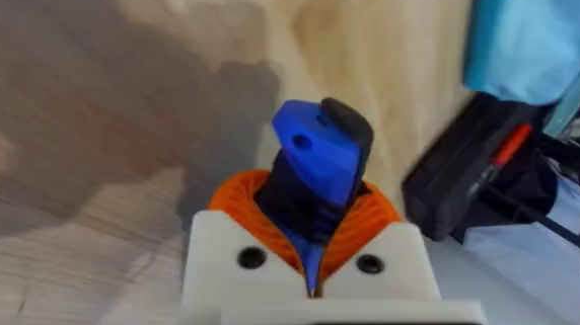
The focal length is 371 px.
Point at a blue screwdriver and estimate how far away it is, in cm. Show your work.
Location: (317, 168)
Edges: (265, 182), (350, 204)
Size in pixels = √((350 − 265)² + (204 − 182)²) = 88 px
Real size ≈ 3.9 cm
Distance from the camera = focal length × real size / size in pixels = 371 × 3.9 / 88 = 16.4 cm
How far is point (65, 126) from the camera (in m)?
0.134
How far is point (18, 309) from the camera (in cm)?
16.3
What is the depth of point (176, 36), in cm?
14.6
